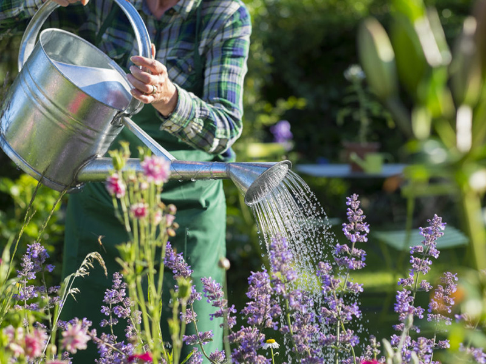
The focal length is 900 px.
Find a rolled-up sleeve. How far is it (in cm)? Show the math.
Pixel: (218, 90)
Opposite edges: (197, 147), (243, 5)
Span in pixels = √((243 − 197)² + (147 − 5)²) = 149 px
Physical span ≈ 29.4 cm
Depth = focal length × physical span ÷ span in pixels = 900 × 29.4 ÷ 149 = 177.6 cm
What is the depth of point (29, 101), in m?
1.48
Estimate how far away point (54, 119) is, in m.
1.46
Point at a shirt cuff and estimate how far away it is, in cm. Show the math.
Pixel: (179, 113)
Opposite edges: (170, 132), (188, 92)
Span in pixels = √((188 − 170)² + (132 − 92)²) = 44 px
Physical span ≈ 8.1 cm
Depth = focal length × physical span ÷ span in pixels = 900 × 8.1 ÷ 44 = 165.7 cm
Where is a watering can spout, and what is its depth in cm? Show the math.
Pixel: (193, 170)
Opposite edges: (82, 168), (282, 178)
Span in pixels = √((282 − 82)² + (178 − 168)²) = 200 px
Physical span ≈ 31.2 cm
Depth = focal length × physical span ÷ span in pixels = 900 × 31.2 ÷ 200 = 140.4 cm
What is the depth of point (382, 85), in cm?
84.0
